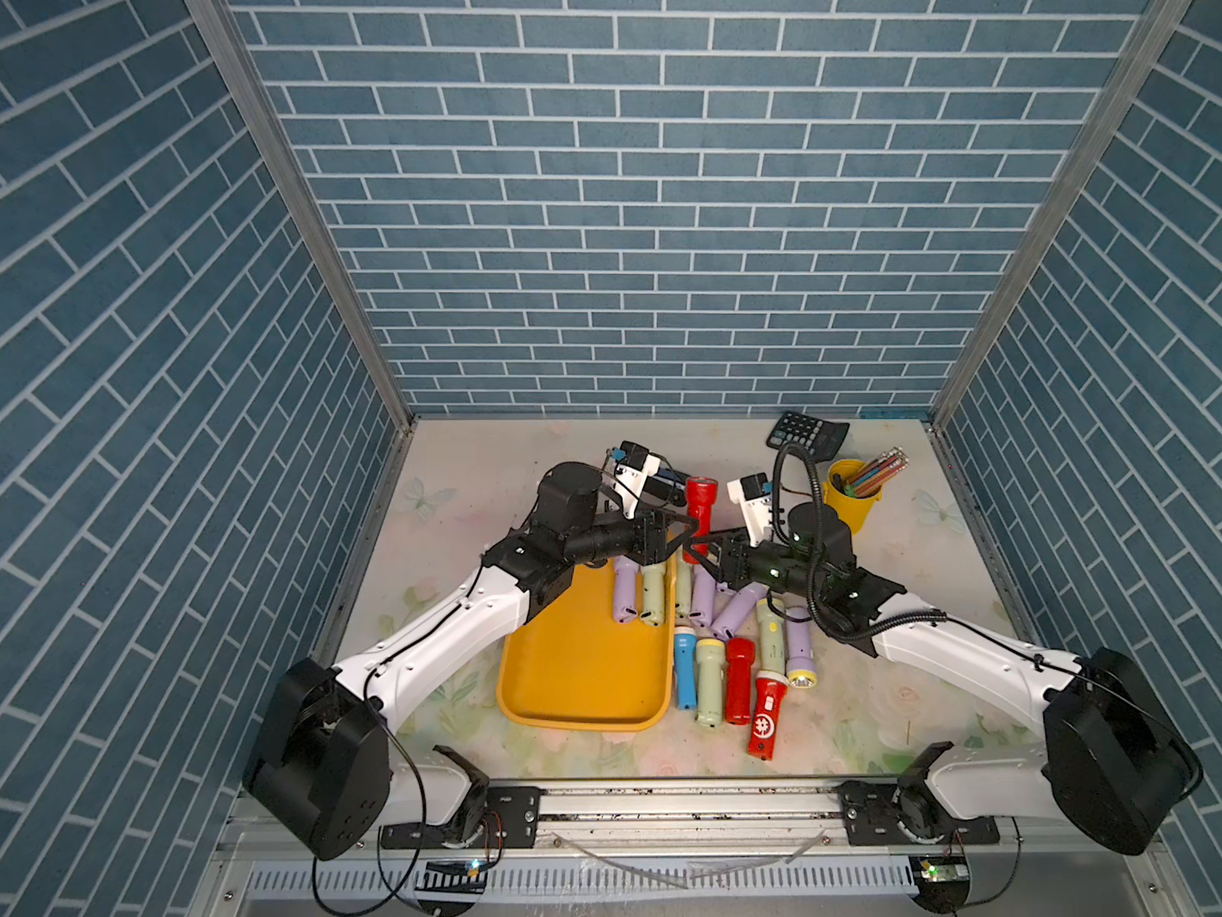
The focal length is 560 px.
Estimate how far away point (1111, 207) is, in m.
0.827
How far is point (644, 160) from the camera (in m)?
0.870
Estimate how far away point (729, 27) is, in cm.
74.0
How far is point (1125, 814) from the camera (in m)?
0.415
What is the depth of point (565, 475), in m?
0.626
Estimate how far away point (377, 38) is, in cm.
75.2
